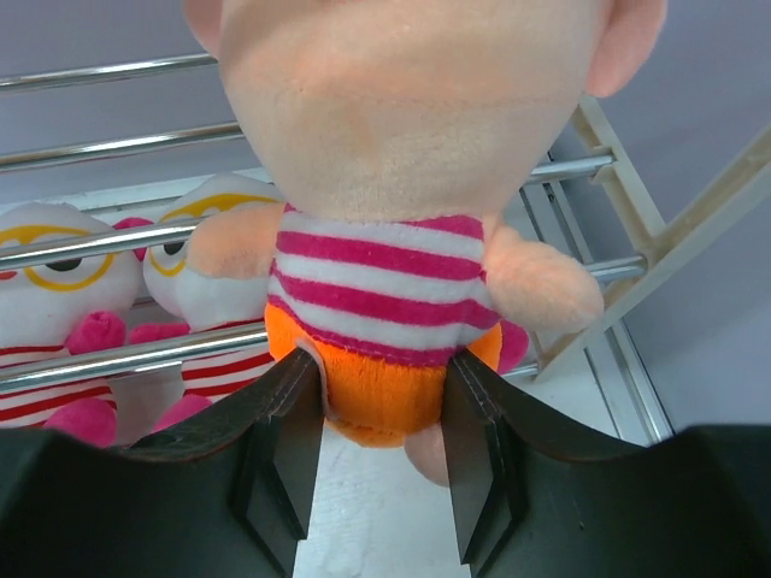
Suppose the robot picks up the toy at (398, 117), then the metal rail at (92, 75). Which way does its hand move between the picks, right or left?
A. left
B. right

A. left

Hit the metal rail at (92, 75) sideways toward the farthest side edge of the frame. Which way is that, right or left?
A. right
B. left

A. right

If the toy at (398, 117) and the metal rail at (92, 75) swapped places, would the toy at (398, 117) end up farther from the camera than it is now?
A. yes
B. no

A. yes

